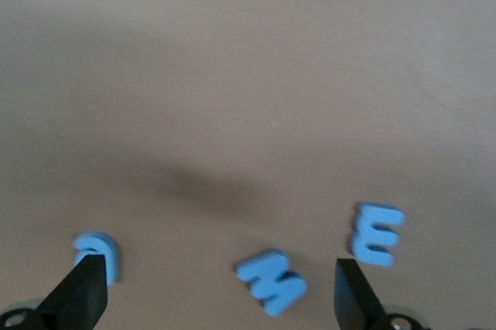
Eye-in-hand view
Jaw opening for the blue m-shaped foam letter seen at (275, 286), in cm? roughly 2.8 cm
